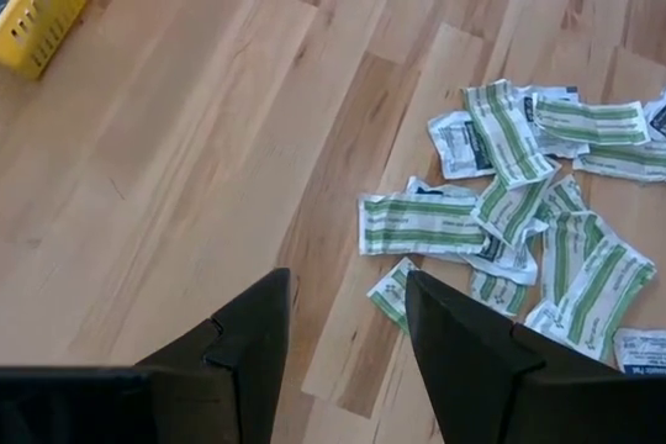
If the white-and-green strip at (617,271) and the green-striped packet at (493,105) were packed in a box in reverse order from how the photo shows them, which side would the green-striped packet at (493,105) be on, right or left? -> Right
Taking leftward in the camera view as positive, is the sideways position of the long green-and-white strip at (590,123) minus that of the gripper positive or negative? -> Negative
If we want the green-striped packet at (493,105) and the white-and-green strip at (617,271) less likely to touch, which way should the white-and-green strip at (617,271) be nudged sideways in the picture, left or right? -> Right
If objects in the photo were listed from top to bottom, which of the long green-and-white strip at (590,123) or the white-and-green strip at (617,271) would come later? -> The white-and-green strip
